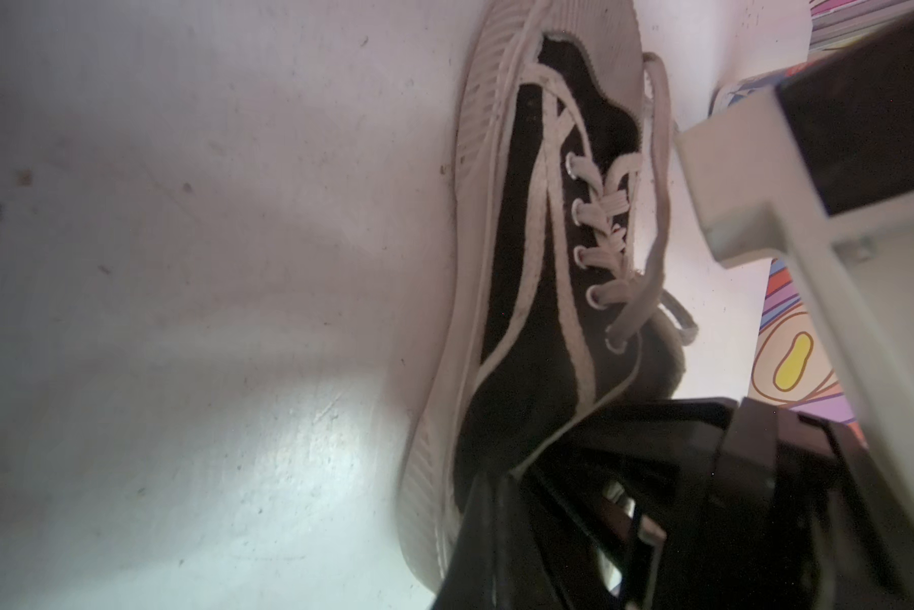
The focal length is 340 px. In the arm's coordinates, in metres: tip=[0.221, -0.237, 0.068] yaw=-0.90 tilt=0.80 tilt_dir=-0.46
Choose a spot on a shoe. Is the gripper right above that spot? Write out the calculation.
Shoe: pixel (527, 296)
Where the gripper would land: (395, 421)
Error right in the image ≈ 0.028 m
Error up in the image ≈ 0.048 m
Image right, in the arm's axes = (cos(yaw), sin(yaw)) = (cos(-0.90), sin(-0.90)) = (0.622, -0.783)
Image up, in the arm's axes = (-sin(yaw), cos(yaw)) = (0.783, 0.622)
Move = error right × image right + error up × image up = 0.028 × (0.622, -0.783) + 0.048 × (0.783, 0.622) = (0.055, 0.008) m
Goal = tip + move = (0.221, -0.237) + (0.055, 0.008) = (0.276, -0.229) m
Distance to move = √(0.055² + 0.008²) = 0.056 m
Lined up (within 0.02 m)? 0.056 ≥ 0.02, so no
